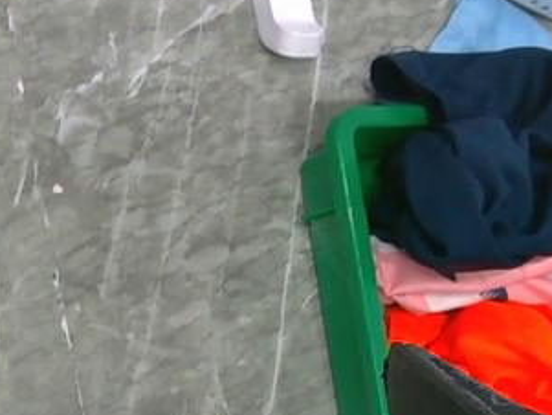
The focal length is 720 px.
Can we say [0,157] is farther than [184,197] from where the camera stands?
No

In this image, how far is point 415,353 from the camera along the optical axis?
0.442 ft

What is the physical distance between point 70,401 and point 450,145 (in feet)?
0.726

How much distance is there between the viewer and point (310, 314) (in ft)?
1.383

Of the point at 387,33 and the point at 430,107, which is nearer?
the point at 430,107

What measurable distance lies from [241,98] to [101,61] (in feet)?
0.276

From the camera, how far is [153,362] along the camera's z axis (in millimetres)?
369

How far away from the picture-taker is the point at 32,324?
0.341m

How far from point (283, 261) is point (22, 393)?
6.45 inches

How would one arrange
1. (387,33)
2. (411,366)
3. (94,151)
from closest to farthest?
(411,366)
(94,151)
(387,33)

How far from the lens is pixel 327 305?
0.414 m

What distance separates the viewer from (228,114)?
16.52 inches

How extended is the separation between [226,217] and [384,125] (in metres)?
0.099

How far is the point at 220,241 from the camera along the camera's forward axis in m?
0.402

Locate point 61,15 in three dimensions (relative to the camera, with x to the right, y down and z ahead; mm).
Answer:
(-114, -101, 380)

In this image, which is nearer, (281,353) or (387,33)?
(281,353)

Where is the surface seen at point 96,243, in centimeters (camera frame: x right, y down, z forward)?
(-9.3, 1.9, 36.6)

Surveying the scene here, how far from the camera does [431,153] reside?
350mm

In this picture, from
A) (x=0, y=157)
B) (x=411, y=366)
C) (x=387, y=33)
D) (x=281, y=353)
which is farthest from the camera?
(x=387, y=33)

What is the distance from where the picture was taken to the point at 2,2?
366 mm

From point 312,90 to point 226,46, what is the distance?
61 millimetres

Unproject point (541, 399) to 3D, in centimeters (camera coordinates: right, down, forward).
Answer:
(13.9, 10.1, 38.1)

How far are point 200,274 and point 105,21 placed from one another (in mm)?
147
